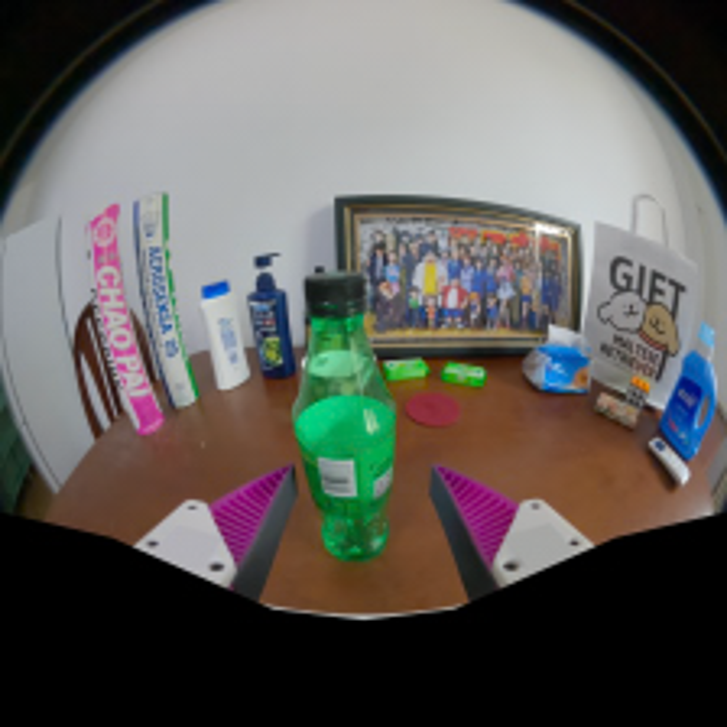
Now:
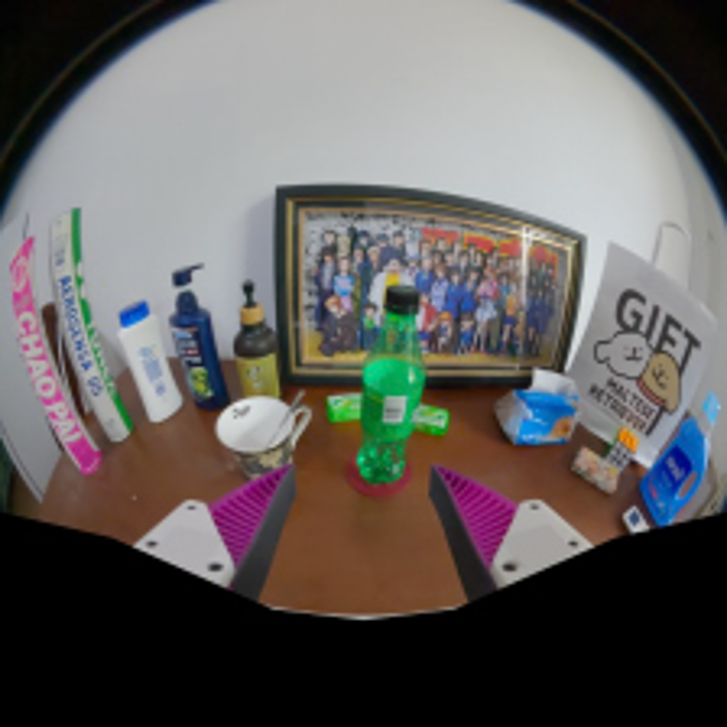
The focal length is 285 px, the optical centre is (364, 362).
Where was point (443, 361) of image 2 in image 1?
[475, 334]
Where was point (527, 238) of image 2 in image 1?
[533, 231]
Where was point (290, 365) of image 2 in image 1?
hidden
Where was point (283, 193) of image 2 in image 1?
[341, 202]
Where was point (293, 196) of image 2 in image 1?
[349, 204]
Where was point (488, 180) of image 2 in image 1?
[496, 187]
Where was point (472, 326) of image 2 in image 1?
[495, 303]
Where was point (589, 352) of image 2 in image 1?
[594, 315]
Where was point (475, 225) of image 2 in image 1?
[489, 223]
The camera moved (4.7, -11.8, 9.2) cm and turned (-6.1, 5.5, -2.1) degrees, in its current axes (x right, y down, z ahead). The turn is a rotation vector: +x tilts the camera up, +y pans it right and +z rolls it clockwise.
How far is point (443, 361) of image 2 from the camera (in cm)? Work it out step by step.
Match in image 1: (475, 334)
Lens distortion: small
Without the rotation = (475, 334) rotated by (6.1, -5.5, 2.1) degrees = (447, 308)
Shift in y = 308 - 361 = -53 px
Pixels from centre = 308 - 362 = -54 px
Depth = (focal length * move down - pixels from centre * move ahead) / shift = (285 * (-11.8) - (-54) * 9.2) / (-53) = (-3363 - (-496.8)) / (-53) = -2866.2 / (-53) = 54.1 cm
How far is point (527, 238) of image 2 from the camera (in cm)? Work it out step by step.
Match in image 1: (533, 231)
Lens distortion: too large to triangulate
Estimated depth: about 43.8 cm
